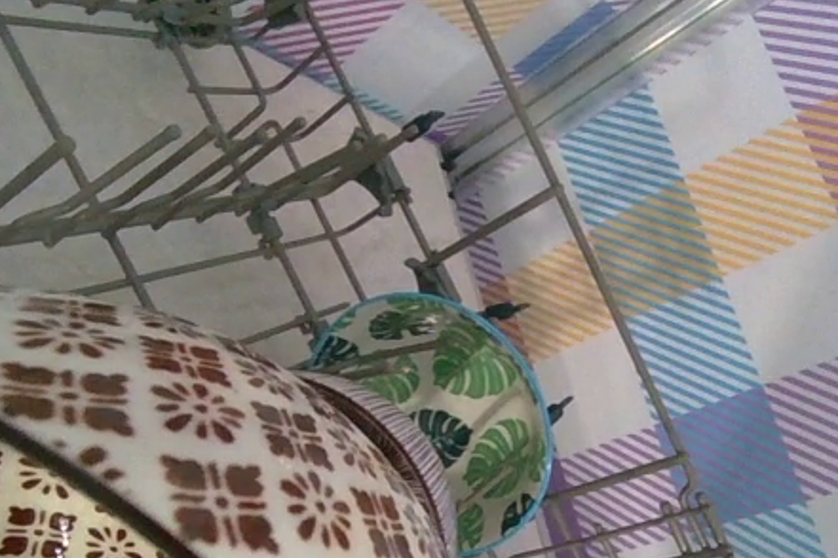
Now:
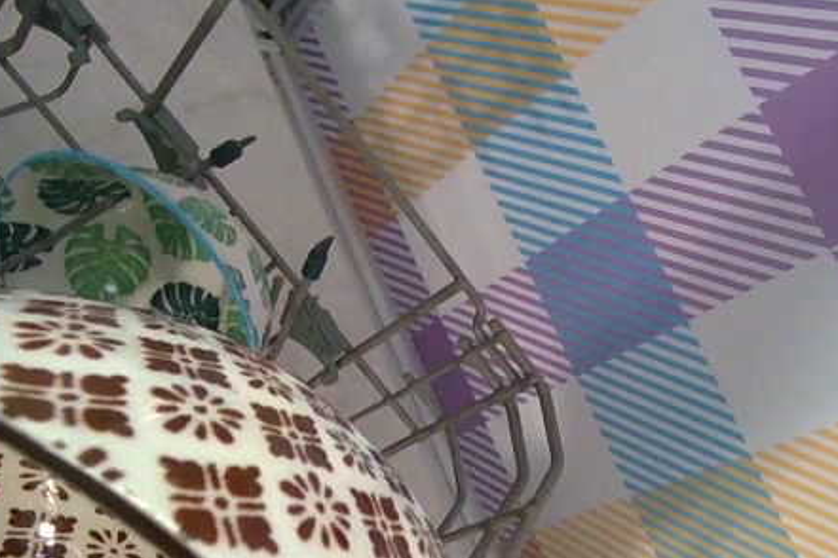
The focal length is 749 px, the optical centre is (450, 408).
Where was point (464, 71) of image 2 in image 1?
[622, 257]
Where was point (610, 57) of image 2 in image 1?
[762, 274]
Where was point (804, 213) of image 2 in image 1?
out of view
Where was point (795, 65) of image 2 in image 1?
out of view
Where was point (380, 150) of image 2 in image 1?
[526, 306]
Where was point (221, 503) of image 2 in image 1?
on the gripper
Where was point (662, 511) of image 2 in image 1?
out of view
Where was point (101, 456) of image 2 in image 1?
on the gripper
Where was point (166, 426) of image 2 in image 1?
on the gripper
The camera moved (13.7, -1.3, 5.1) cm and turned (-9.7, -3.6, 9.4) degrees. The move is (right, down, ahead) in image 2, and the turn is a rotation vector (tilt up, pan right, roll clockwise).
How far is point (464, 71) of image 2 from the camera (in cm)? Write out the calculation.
Same point in image 1: (622, 257)
Lens distortion: small
Corrected for the turn = (622, 257) rotated by (9.7, 3.6, -9.4) degrees = (643, 83)
Shift in x = 643 - 464 = 179 px
Pixels from centre = 643 - 450 = 193 px
Depth = (focal length * move right - pixels from centre * move ahead) / shift = (749 * 13.7 - 193 * 5.1) / 179 = (10261.3 - 984.3) / 179 = 9277 / 179 = 51.8 cm
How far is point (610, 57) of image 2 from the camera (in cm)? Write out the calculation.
Same point in image 1: (762, 274)
Lens distortion: small
Corrected for the turn = (762, 274) rotated by (9.7, 3.6, -9.4) degrees = (798, 74)
Shift in x = 798 - 610 = 188 px
Pixels from centre = 798 - 450 = 348 px
Depth = (focal length * move right - pixels from centre * move ahead) / shift = (749 * 13.7 - 348 * 5.1) / 188 = (10261.3 - 1774.8) / 188 = 8486.5 / 188 = 45.1 cm
